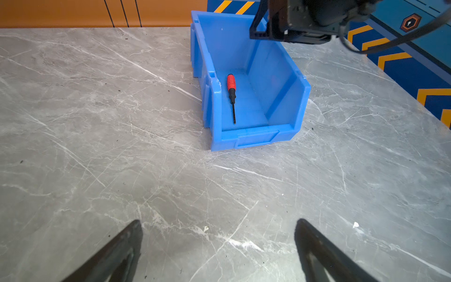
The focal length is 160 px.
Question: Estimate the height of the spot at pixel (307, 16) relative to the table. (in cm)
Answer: 19.1 cm

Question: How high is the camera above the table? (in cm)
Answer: 25.6 cm

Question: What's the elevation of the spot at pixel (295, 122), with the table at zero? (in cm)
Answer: 7.4 cm

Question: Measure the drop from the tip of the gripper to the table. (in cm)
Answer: 15.0 cm

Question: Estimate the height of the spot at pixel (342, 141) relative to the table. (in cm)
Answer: 0.0 cm

